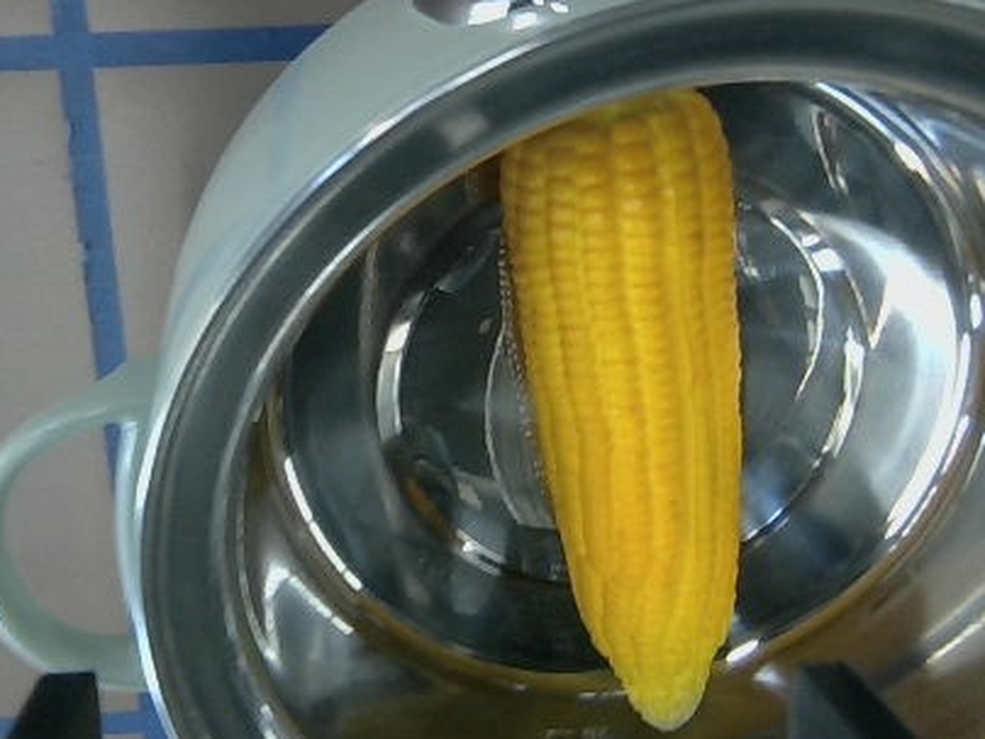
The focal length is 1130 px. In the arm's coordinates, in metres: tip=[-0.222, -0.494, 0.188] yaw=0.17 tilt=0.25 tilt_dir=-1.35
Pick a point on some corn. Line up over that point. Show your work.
Corn: at (620, 223)
Where the gripper would land: (386, 313)
Gap right in the picture ≈ 0.047 m
Gap up in the picture ≈ 0.040 m
Picture right, in the arm's axes = (cos(yaw), sin(yaw)) = (cos(0.17), sin(0.17)) = (0.986, 0.169)
Picture up, in the arm's axes = (-sin(yaw), cos(yaw)) = (-0.169, 0.986)
Move = gap right × picture right + gap up × picture up = 0.047 × (0.986, 0.169) + 0.040 × (-0.169, 0.986) = (0.040, 0.047) m
Goal = tip + move = (-0.222, -0.494) + (0.040, 0.047) = (-0.182, -0.447) m
Distance to move = √(0.040² + 0.047²) = 0.062 m
Already lined up (within 0.02 m)? 0.062 ≥ 0.02, so no
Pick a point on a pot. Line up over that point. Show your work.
Pot: at (371, 669)
Where the gripper would land: (386, 313)
Gap right in the picture ≈ -0.005 m
Gap up in the picture ≈ -0.084 m
Picture right, in the arm's axes = (cos(yaw), sin(yaw)) = (cos(0.17), sin(0.17)) = (0.986, 0.169)
Picture up, in the arm's axes = (-sin(yaw), cos(yaw)) = (-0.169, 0.986)
Move = gap right × picture right + gap up × picture up = -0.005 × (0.986, 0.169) + (-0.084) × (-0.169, 0.986) = (0.009, -0.084) m
Goal = tip + move = (-0.222, -0.494) + (0.009, -0.084) = (-0.213, -0.578) m
Distance to move = √(0.009² + (-0.084)²) = 0.084 m
Already lined up (within 0.02 m)? 0.084 ≥ 0.02, so no
